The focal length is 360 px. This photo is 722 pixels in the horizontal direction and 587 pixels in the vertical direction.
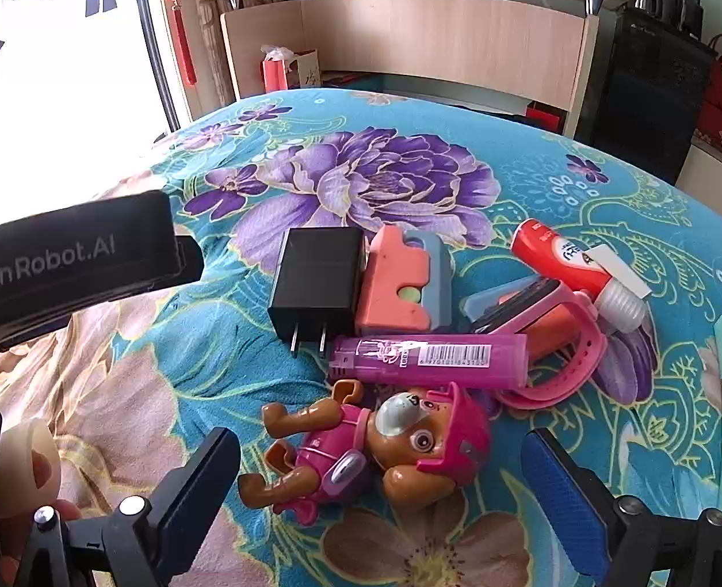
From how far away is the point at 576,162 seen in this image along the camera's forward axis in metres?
0.27

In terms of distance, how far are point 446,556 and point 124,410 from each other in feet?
0.52

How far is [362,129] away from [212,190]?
6.27 inches

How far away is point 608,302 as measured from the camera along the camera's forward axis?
130 millimetres

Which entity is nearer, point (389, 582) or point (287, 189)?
point (389, 582)

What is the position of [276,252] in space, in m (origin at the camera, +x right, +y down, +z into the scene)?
(-0.051, -0.025, 0.207)

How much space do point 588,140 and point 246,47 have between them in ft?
4.31

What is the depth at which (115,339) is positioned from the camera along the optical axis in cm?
16.9

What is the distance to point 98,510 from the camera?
105 mm

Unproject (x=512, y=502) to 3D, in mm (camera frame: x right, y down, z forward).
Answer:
(57, 77, 106)

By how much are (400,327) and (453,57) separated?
4.640ft

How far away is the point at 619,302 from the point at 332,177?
0.21 m

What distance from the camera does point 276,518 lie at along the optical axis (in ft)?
0.35

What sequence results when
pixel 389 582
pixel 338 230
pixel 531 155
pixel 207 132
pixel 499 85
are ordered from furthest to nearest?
pixel 499 85, pixel 207 132, pixel 531 155, pixel 338 230, pixel 389 582

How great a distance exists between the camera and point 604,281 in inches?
5.20

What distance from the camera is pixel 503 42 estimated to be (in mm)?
981

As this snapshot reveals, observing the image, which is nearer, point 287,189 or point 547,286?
point 547,286

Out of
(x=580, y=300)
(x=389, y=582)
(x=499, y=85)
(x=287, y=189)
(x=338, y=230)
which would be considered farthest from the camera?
(x=499, y=85)

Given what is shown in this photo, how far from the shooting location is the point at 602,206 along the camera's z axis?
0.742 ft

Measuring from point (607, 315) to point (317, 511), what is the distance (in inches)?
5.74

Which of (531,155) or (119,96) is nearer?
(531,155)

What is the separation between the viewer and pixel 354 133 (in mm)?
321

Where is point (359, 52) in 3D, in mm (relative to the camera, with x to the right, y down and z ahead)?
(-22, -1074, 1297)
